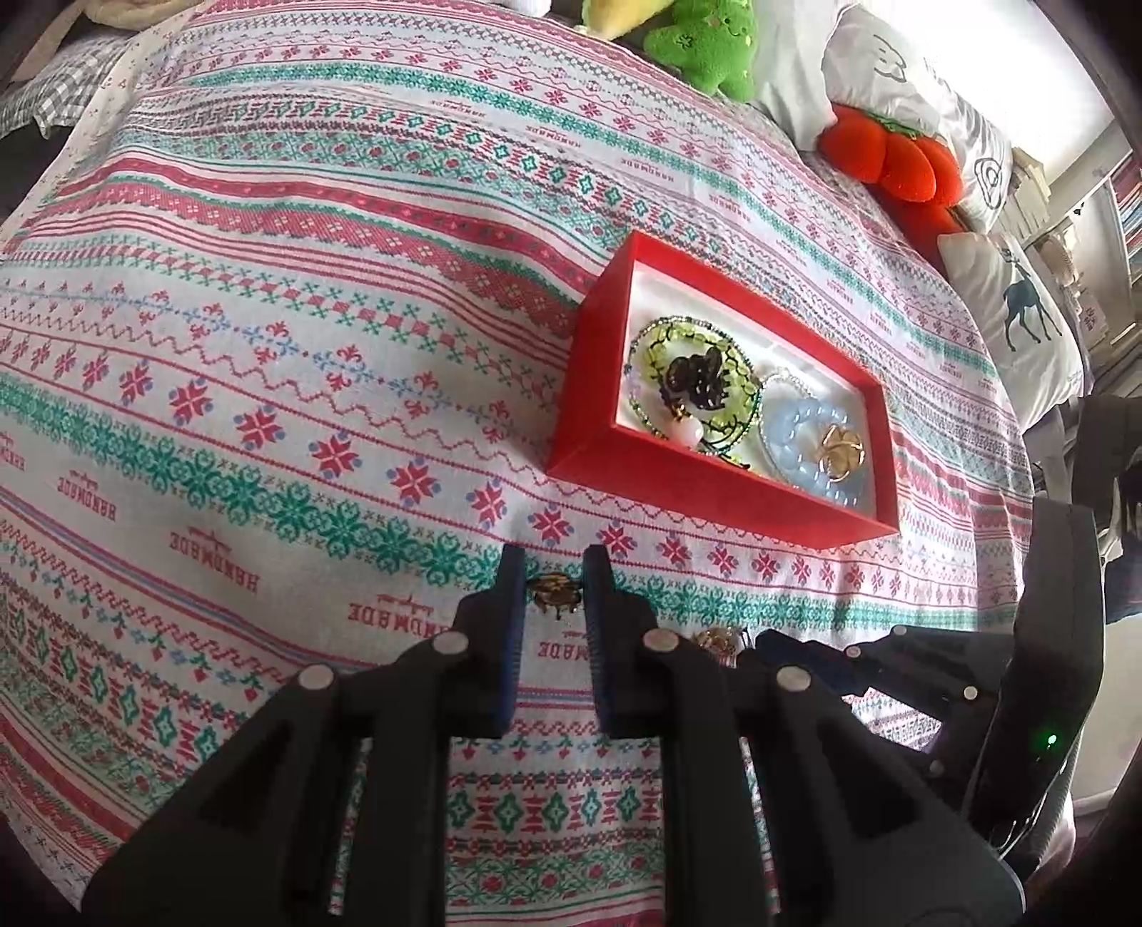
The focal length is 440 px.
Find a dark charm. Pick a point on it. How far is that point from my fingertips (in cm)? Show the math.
Where the fingertips would meet: pixel (551, 563), depth ≈ 13.1 cm
Dark charm: pixel (696, 378), depth ≈ 16.0 cm
Forward = object depth - fingertip depth = 16.0 - 13.1 = 2.9 cm
Right of the fingertips ≈ 5.5 cm
Down from the fingertips ≈ -6.2 cm
Total distance = sqrt(forward^2 + right^2 + down^2) = sqrt(2.9^2 + 5.5^2 + (-6.2)^2) = 8.8 cm
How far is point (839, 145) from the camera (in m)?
0.502
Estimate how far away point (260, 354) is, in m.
0.128
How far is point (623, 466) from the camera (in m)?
0.152
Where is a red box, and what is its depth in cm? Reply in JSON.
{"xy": [597, 452], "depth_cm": 14.5}
